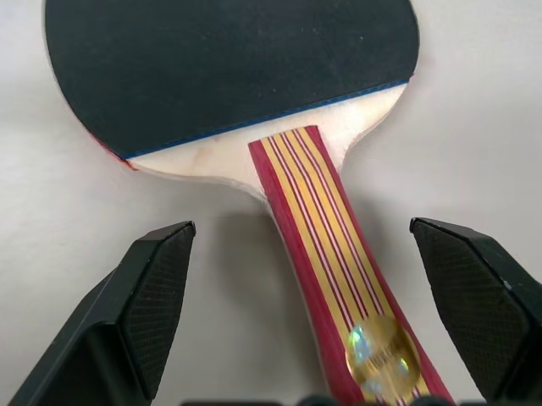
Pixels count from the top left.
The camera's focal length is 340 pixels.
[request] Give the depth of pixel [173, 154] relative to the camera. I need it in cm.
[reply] Looks like 11.7 centimeters.
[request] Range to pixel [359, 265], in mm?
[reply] Looks like 96 millimeters.
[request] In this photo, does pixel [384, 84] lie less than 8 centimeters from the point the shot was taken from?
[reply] no
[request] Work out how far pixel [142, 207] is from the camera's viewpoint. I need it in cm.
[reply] Around 12.1 centimeters.
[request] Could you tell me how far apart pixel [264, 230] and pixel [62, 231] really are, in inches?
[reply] About 2.8 inches.
